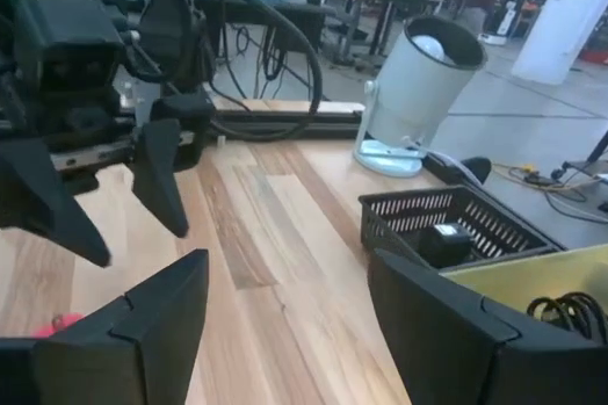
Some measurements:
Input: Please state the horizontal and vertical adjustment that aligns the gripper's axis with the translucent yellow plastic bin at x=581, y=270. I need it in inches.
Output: right: 12, down: 5
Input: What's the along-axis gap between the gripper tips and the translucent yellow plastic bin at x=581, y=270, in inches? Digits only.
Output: 8
